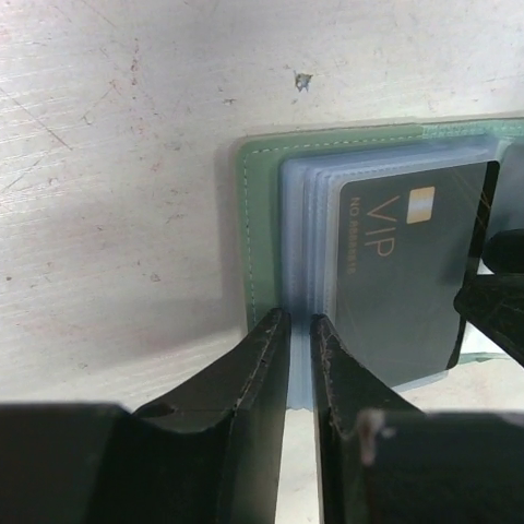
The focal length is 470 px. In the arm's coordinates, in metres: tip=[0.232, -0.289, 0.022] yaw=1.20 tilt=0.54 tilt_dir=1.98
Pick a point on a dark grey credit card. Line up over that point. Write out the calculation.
Dark grey credit card: pixel (406, 268)
Spot straight below the gripper: (285, 300)
Gap right in the picture ≈ 0.035 m
Gap up in the picture ≈ 0.015 m
Picture right, in the arm's axes = (cos(yaw), sin(yaw)) = (cos(1.20), sin(1.20)) = (0.362, 0.932)
Picture up, in the arm's axes = (-sin(yaw), cos(yaw)) = (-0.932, 0.362)
Move = gap right × picture right + gap up × picture up = 0.035 × (0.362, 0.932) + 0.015 × (-0.932, 0.362) = (-0.001, 0.038) m
Goal = tip + move = (0.232, -0.289) + (-0.001, 0.038) = (0.231, -0.251) m
Distance to move = √((-0.001)² + 0.038²) = 0.038 m
Lined up to begin with (within 0.02 m)? 0.038 ≥ 0.02, so no
